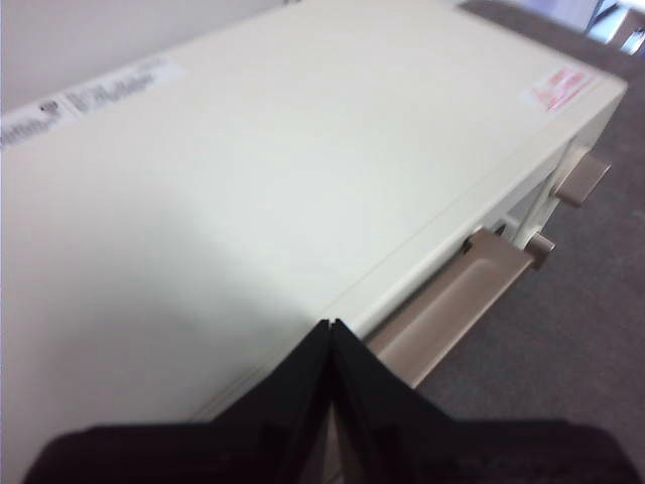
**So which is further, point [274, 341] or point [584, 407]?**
point [584, 407]

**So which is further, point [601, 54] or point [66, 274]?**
point [601, 54]

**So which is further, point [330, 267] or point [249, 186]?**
point [249, 186]

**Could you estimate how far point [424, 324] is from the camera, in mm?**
182 mm

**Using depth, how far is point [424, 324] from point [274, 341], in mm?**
61 mm

